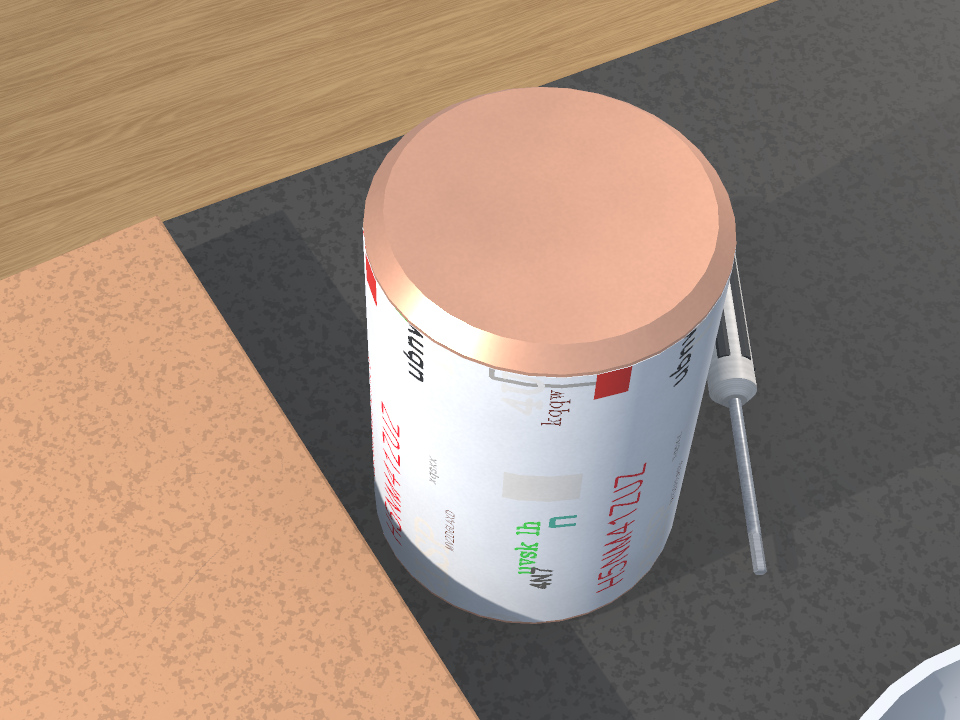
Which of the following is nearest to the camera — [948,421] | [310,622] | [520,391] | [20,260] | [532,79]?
[520,391]

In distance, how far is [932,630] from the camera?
0.409 meters

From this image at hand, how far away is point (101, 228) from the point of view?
1637 millimetres

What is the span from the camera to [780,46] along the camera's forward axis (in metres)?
0.522

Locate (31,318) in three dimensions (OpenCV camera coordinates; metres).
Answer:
(-0.109, -0.010, 0.418)

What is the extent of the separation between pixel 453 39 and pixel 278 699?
1.491 meters

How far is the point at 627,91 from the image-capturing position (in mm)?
509

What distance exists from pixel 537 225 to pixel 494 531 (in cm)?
7.2

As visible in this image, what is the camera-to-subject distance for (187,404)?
40.5cm

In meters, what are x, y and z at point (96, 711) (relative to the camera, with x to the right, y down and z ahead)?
(-0.080, 0.073, 0.359)

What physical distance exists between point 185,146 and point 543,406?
1422 mm

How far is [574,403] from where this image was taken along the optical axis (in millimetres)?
328

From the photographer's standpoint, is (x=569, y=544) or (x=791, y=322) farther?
(x=791, y=322)

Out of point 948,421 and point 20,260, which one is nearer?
point 948,421

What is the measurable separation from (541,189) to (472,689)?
0.408 ft

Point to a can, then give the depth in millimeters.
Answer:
[539, 345], 319 millimeters

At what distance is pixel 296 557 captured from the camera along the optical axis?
1.252 feet

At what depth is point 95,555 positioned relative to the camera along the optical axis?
381mm
